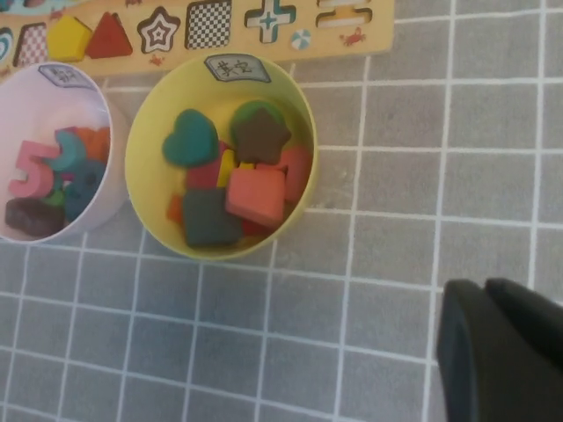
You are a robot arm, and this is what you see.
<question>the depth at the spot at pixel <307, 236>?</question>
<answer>It's roughly 331mm from the lens.</answer>
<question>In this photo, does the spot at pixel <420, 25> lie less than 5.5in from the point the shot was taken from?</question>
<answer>no</answer>
